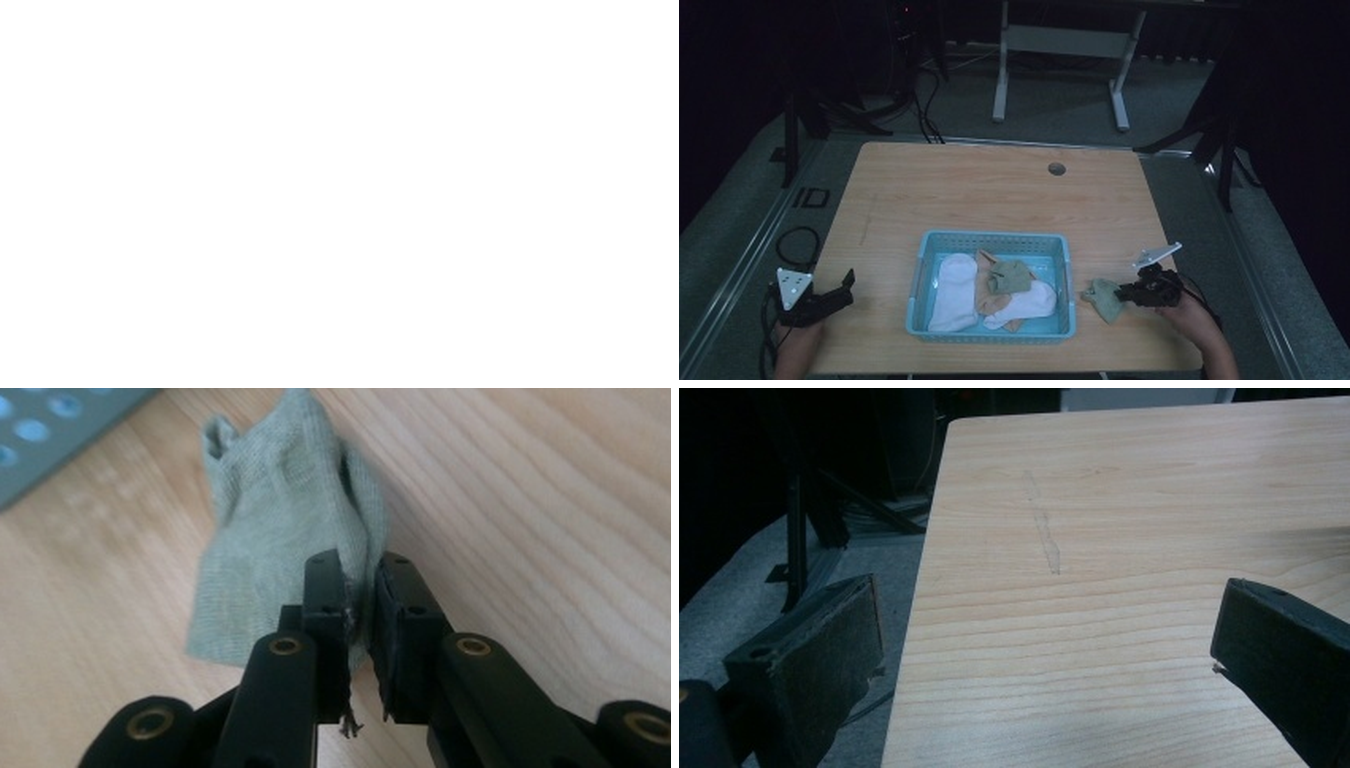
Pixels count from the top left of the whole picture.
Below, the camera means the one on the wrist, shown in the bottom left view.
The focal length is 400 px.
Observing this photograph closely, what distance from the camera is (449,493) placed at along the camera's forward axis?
0.14 m

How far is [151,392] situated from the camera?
0.519 feet

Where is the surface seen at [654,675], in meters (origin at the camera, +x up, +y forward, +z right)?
(-0.029, 0.123, 0.095)

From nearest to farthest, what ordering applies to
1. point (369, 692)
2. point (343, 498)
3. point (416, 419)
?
point (343, 498)
point (369, 692)
point (416, 419)

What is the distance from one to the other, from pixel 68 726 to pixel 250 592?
0.09m

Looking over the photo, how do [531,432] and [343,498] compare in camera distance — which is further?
[531,432]

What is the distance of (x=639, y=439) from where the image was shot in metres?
0.14

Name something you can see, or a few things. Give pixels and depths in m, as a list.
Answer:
- green sock [283,522]: 0.108 m

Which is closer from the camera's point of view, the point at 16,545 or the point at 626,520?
the point at 626,520

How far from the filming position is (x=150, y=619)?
0.465 feet

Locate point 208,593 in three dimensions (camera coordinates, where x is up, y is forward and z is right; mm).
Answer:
(-5, 123, -40)

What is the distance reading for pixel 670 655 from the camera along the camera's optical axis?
12.3 centimetres

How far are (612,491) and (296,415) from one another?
0.11 meters

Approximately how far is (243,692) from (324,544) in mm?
46

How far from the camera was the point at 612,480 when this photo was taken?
135 millimetres

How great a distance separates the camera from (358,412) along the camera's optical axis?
14.9 cm

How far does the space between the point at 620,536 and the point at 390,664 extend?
10.0 cm

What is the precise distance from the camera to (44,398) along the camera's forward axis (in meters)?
0.13
